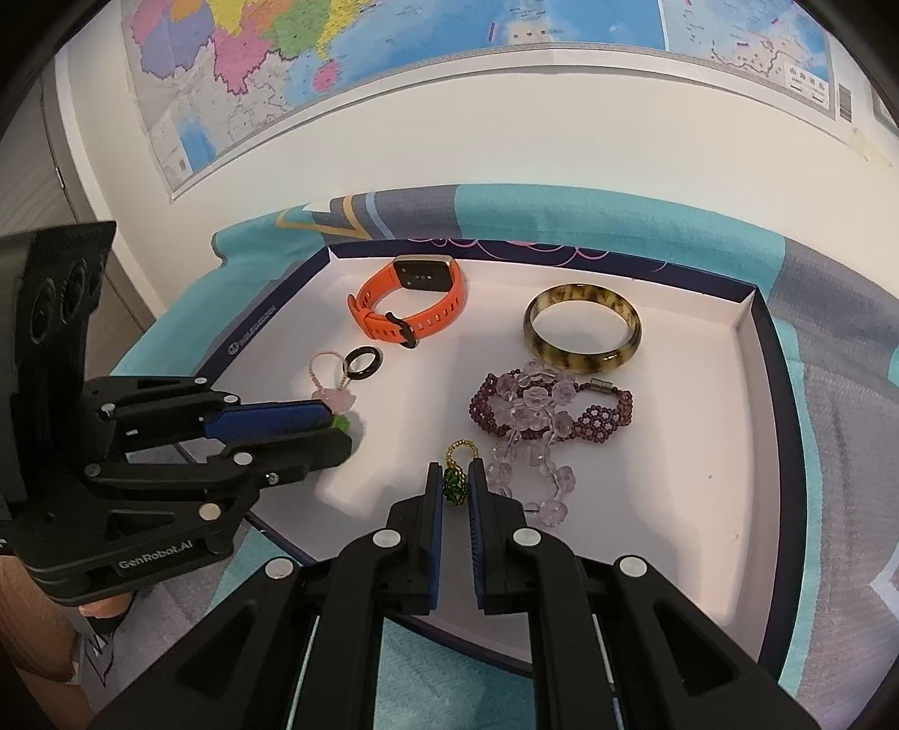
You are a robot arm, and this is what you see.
> how wide the orange watch is? Reply in plain English.
My estimate is 2.6 inches.
> What distance separates the orange watch from the camera? Reply in plain English.
Depth: 8.1 inches.
> Distance of the shallow white-lined box tray from the lens? Reply in plain English.
Its depth is about 4.2 inches.
